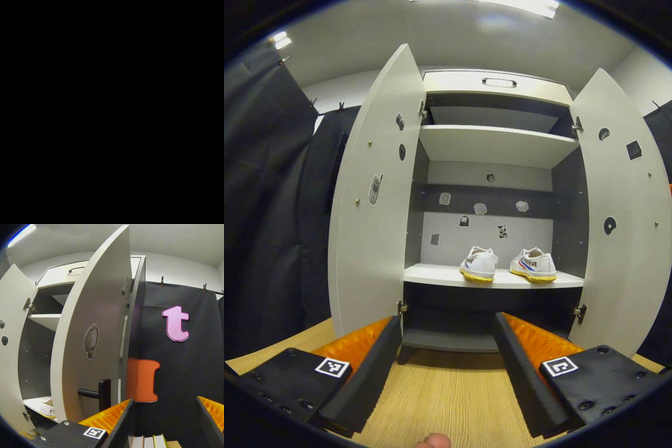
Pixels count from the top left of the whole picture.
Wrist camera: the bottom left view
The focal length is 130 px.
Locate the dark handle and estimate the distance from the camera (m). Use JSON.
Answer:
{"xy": [96, 393], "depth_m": 0.133}

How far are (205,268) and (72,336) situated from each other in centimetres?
196.0

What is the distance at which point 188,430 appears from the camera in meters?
0.51

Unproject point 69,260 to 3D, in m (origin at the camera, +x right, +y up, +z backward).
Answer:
(-0.770, 1.220, -1.608)

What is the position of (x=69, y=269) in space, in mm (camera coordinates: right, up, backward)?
(-237, 347, -535)

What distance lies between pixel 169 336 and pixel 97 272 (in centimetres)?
68.5

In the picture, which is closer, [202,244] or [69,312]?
[69,312]

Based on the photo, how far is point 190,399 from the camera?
0.58 meters

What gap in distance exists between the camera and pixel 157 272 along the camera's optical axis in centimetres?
136.7

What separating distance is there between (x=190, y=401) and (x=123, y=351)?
589mm

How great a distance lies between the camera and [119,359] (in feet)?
1.19

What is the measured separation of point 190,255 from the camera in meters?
1.27

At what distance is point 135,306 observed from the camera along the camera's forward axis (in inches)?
16.44

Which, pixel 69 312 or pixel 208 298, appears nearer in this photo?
pixel 69 312

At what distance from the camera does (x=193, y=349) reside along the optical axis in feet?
2.19

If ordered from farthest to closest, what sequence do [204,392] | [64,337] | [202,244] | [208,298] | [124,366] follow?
[202,244], [208,298], [204,392], [124,366], [64,337]

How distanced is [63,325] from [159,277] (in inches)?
60.62

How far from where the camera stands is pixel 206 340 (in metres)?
0.65
